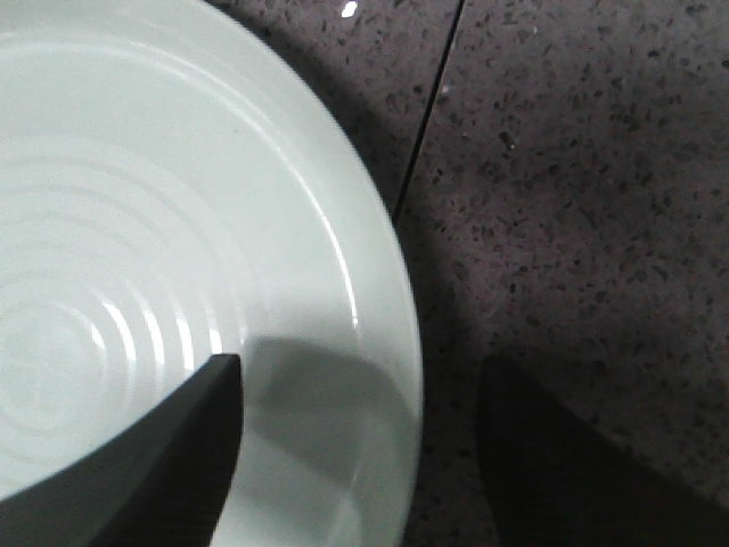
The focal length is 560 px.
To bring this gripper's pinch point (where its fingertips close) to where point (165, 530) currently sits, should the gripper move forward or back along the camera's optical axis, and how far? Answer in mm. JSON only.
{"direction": "back", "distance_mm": 48}

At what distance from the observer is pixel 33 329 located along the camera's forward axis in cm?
14.7

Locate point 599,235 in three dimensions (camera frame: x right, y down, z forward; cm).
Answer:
(5.6, -0.5, 13.3)

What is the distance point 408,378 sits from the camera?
118mm

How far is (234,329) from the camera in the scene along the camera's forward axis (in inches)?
5.54

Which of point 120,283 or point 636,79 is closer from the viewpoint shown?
point 636,79

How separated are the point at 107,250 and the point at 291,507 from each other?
0.080 metres

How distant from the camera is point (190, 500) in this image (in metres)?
0.084

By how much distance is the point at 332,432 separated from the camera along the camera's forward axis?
13.0 cm

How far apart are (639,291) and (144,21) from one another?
5.33 inches

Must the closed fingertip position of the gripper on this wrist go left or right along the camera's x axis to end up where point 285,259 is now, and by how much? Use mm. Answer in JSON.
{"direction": "left", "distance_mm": 19}

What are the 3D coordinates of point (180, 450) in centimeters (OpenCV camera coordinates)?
(-2.5, 2.7, 7.9)

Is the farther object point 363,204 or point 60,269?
point 60,269

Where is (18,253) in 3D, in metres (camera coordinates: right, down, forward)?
(-0.091, -0.001, 0.149)

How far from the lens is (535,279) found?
13.7cm

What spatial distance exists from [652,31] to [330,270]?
91 millimetres

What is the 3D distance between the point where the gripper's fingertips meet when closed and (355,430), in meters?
0.011

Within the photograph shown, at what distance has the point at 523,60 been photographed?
0.428ft

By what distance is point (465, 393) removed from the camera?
0.457 feet

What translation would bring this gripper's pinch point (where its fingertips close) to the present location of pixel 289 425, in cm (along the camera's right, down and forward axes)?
(-1.8, 1.1, 1.6)

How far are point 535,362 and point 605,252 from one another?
0.031 meters

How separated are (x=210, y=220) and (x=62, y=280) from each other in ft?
0.149

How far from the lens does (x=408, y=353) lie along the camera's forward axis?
11.9 centimetres

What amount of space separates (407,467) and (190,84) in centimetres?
10.2
